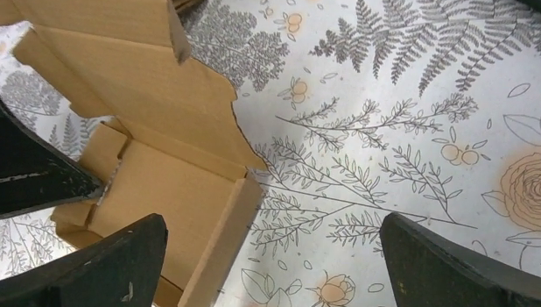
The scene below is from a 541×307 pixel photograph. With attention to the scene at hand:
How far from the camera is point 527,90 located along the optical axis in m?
0.204

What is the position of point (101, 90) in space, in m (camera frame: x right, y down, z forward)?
(-0.104, -0.039, 0.238)

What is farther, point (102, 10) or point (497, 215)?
point (497, 215)

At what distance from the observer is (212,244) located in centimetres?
20.7

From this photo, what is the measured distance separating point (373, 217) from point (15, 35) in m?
0.452

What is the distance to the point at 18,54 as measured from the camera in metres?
0.227

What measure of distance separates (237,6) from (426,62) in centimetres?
16.0

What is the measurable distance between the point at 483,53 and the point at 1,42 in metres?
0.497

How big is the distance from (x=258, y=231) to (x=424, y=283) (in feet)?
0.457

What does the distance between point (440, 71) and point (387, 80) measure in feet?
0.102

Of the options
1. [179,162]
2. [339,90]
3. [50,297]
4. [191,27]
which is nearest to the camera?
[50,297]

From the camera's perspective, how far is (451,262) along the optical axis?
0.298 feet

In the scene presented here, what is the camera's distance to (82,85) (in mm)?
247

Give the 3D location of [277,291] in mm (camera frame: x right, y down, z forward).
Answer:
(4, 80, 216)

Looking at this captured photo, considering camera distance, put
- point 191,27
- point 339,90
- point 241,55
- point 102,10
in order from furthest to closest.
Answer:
point 191,27 > point 241,55 > point 339,90 > point 102,10

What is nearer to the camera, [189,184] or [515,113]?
[515,113]

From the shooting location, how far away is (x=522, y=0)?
0.701ft

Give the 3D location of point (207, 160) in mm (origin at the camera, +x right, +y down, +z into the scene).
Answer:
(-40, 5, 246)

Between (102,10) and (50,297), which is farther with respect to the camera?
(102,10)

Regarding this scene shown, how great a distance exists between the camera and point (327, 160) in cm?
23.4

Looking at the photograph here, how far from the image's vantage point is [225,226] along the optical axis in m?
0.211

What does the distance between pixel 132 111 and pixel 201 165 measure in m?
0.056

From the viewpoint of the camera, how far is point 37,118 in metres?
0.367
